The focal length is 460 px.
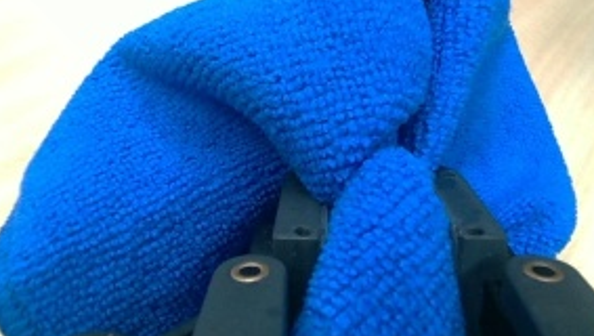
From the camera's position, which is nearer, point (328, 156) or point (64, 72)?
point (328, 156)

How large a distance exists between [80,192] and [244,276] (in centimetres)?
3.9

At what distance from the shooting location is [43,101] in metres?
0.24

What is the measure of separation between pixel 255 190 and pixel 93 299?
0.120 feet

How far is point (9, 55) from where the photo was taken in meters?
0.26

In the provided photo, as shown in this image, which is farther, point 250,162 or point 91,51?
point 91,51

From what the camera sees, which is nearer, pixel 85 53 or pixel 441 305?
pixel 441 305

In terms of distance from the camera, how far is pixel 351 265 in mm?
73

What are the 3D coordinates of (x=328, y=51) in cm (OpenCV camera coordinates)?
(0.6, -2.3, 9.1)

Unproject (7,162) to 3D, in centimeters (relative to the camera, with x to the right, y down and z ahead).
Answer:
(-13.3, -0.2, 21.7)

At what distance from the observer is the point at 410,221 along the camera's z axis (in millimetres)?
78

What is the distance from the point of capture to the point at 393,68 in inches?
3.62

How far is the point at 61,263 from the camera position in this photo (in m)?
0.09

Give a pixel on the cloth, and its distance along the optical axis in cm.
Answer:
(299, 112), 8.6 cm

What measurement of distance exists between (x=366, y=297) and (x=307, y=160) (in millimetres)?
29

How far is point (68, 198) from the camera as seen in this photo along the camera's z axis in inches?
3.53

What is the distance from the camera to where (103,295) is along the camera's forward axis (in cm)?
8.8
